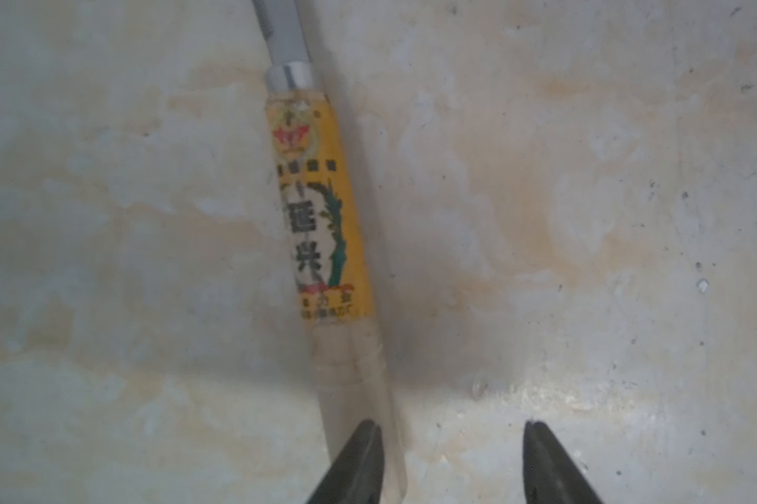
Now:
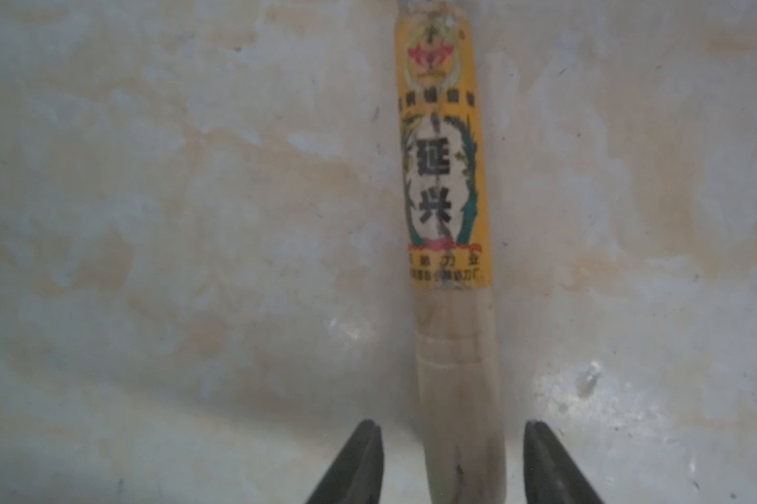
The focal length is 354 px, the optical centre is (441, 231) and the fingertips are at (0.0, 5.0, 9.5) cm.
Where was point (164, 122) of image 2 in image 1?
[90, 202]
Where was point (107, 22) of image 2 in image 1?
[32, 123]
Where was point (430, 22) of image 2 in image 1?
[287, 108]
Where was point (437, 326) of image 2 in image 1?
[322, 356]
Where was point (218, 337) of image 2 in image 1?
[155, 381]
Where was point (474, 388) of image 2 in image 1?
[358, 405]
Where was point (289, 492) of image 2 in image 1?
out of view
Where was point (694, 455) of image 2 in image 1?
[580, 441]
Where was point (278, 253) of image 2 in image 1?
[199, 303]
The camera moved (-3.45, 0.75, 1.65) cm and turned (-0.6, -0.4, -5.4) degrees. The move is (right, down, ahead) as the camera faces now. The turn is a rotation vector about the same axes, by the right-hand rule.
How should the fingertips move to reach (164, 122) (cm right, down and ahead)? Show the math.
Same point in image 1: (90, 202)
Lens distortion: small
Corrected for the turn = (90, 202) rotated by (0.6, 0.4, 5.4) degrees = (99, 166)
Parallax in x = 99 - 164 = -65 px
Pixels from centre = 99 - 441 = -342 px
Depth = (focal length * move right - pixels from centre * move ahead) / parallax = (354 * (-3.45) - (-342) * 1.65) / (-65) = (-1221.3 - (-564.3)) / (-65) = -657 / (-65) = 10.1 cm
Right of the camera: about -7.9 cm
Down from the camera: about -2.9 cm
From the fingertips = (right, down, depth) - fingertips = (-7.9, -2.9, 10.1) - (0.0, 5.0, 9.5) = (-7.9, -7.9, 0.6) cm
Is that point where the fingertips would close? no
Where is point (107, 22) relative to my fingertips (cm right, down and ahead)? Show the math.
Same point in image 1: (32, 123)
Lens distortion: small
Corrected for the turn = (32, 123) rotated by (0.6, 0.4, 5.4) degrees = (48, 82)
Parallax in y = 82 - 22 = 60 px
Pixels from centre = 82 - 231 = -149 px
Depth = (focal length * move down - pixels from centre * move ahead) / parallax = (354 * 0.75 - (-149) * 1.65) / 60 = (265.5 - (-245.85)) / 60 = 511.35 / 60 = 8.5 cm
Right of the camera: about -8.1 cm
Down from the camera: about -4.7 cm
From the fingertips = (right, down, depth) - fingertips = (-8.1, -4.7, 8.5) - (0.0, 5.0, 9.5) = (-8.1, -9.7, -1.0) cm
Is that point where the fingertips would close? no
